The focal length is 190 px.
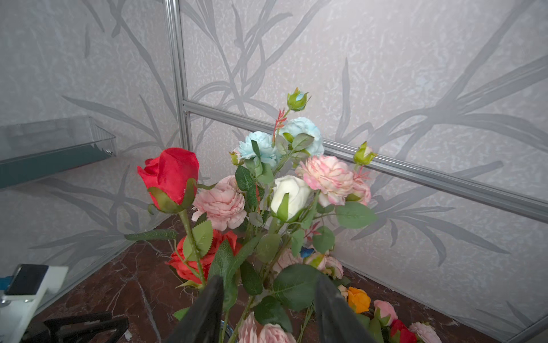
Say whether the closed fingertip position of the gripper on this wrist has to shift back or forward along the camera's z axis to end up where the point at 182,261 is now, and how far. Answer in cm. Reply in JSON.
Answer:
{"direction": "forward", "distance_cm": 11.5}

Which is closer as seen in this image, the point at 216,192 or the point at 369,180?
the point at 216,192

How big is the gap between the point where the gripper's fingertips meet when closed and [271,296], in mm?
181

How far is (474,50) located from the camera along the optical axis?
37.7cm

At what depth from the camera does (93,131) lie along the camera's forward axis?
0.542 metres

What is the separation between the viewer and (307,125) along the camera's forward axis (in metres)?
0.289

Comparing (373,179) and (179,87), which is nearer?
(373,179)

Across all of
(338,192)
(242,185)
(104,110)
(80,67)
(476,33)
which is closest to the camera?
(338,192)

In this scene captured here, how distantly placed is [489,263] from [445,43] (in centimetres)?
53.1

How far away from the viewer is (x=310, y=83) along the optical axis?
1.769 feet

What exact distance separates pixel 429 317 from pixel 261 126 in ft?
2.446

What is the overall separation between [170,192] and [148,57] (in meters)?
0.646

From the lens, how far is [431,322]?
1.841ft

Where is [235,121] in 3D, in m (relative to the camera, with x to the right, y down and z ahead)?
(-0.112, -0.169, 0.683)

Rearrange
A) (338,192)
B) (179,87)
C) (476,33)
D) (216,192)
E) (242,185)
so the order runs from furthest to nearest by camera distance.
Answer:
1. (179,87)
2. (476,33)
3. (242,185)
4. (216,192)
5. (338,192)

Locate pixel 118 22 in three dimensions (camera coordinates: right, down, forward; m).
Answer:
(-0.403, -0.385, 0.525)

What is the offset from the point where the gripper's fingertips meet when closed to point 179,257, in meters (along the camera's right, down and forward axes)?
(-0.096, 0.038, 0.120)

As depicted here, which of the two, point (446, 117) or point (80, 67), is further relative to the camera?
point (80, 67)

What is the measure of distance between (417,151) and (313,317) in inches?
19.62

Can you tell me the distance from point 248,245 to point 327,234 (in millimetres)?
112

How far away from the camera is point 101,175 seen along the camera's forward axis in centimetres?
60.4

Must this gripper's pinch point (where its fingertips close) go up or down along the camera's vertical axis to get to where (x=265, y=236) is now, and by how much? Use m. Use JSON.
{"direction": "down", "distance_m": 0.028}

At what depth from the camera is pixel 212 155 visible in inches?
32.23

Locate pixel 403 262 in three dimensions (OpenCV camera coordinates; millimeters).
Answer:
(436, 266, 613)

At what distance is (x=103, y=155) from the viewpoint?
0.496 m

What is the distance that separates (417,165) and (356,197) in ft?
1.021

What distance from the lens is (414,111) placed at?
456 mm
